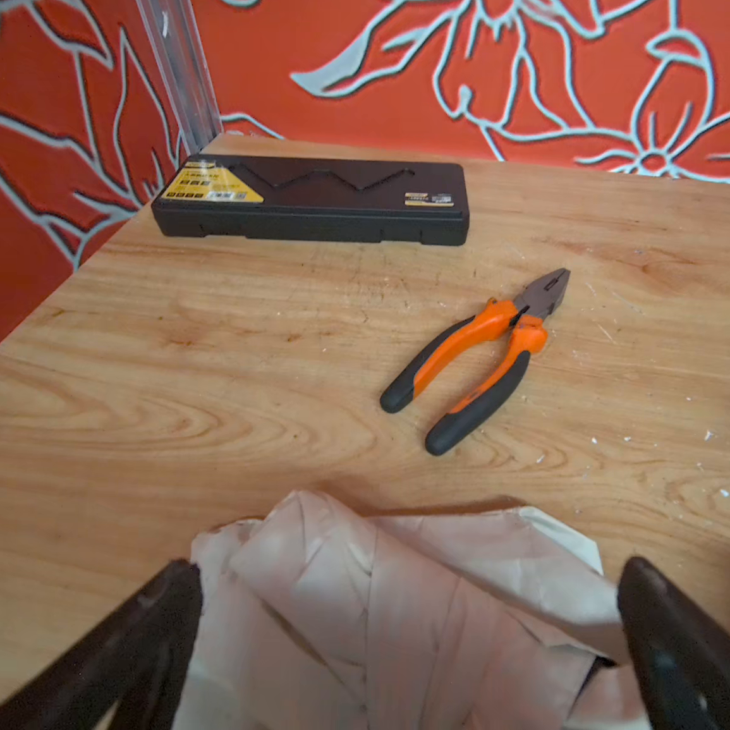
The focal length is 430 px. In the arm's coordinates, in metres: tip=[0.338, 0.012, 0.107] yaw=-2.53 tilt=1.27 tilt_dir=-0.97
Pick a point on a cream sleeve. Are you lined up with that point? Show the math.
Cream sleeve: at (352, 635)
Going straight down, the gripper lands at: (405, 635)
Gap right in the image: about -0.015 m
Gap up in the image: about 0.001 m
Image right, in the arm's axes = (cos(yaw), sin(yaw)) = (cos(-2.53), sin(-2.53)) = (-0.819, -0.574)
Image up, in the arm's axes = (-sin(yaw), cos(yaw)) = (0.574, -0.819)
Move = gap right * image right + gap up * image up = -0.015 * (-0.819, -0.574) + 0.001 * (0.574, -0.819) = (0.013, 0.008) m
Goal = tip + move = (0.338, 0.012) + (0.013, 0.008) = (0.351, 0.020) m
Length of the move = sqrt(0.013^2 + 0.008^2) = 0.015 m
Lined up (within 0.02 m)? 0.015 < 0.02, so yes
